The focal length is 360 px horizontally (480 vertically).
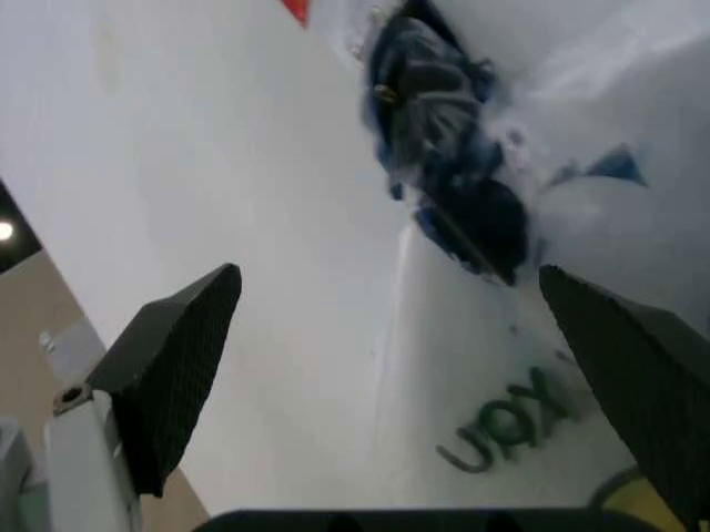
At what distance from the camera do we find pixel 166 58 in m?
0.283

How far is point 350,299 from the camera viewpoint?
25.1cm

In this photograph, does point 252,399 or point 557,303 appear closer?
point 557,303

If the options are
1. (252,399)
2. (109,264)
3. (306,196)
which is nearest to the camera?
(306,196)

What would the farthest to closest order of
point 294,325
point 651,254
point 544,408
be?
1. point 294,325
2. point 544,408
3. point 651,254

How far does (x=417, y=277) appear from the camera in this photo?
198mm

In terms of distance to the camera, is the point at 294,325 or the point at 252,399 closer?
the point at 294,325

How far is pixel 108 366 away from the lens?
0.077 m

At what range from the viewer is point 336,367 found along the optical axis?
28.7cm

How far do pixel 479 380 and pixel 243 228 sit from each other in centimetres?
20.5

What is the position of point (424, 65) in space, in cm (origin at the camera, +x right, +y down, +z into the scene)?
(3.0, -6.0, 14.4)

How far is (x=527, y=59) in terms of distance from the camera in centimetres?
14.0

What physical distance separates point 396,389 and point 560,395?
0.335 feet

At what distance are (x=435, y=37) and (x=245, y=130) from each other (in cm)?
15.7

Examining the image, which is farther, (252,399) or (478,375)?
(252,399)

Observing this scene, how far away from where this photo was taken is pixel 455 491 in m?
0.216

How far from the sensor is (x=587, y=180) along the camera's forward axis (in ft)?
0.380

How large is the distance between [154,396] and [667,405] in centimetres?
10.8

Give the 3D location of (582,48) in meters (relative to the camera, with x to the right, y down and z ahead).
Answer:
(0.084, -0.059, 0.129)

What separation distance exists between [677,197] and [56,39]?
0.536 meters

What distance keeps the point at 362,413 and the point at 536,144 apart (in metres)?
0.209

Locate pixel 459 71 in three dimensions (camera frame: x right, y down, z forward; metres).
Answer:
(0.043, -0.058, 0.142)

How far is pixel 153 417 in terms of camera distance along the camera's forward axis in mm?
76
